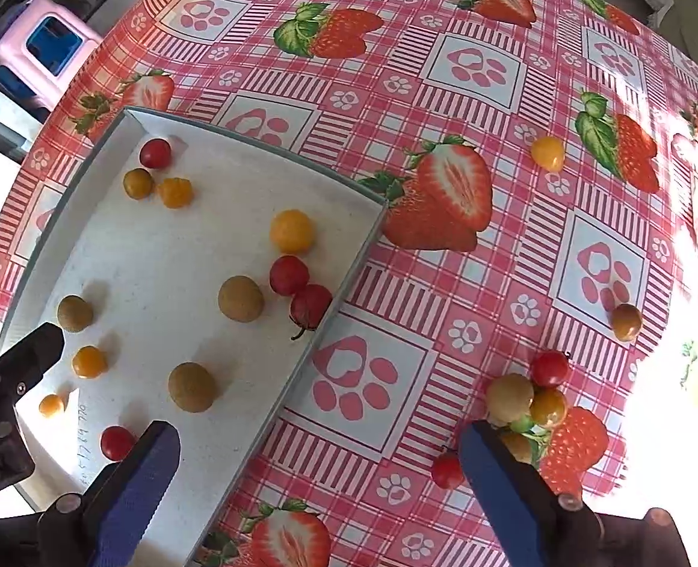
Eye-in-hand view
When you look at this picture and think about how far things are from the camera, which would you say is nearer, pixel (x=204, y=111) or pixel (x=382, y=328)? pixel (x=382, y=328)
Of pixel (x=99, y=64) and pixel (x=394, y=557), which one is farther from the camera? pixel (x=99, y=64)
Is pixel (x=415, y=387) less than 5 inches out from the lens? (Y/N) N.
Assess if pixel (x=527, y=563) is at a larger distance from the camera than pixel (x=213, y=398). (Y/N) N.
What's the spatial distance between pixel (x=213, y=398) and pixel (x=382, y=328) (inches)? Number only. 3.9
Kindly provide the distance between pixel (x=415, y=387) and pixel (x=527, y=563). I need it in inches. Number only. 5.2
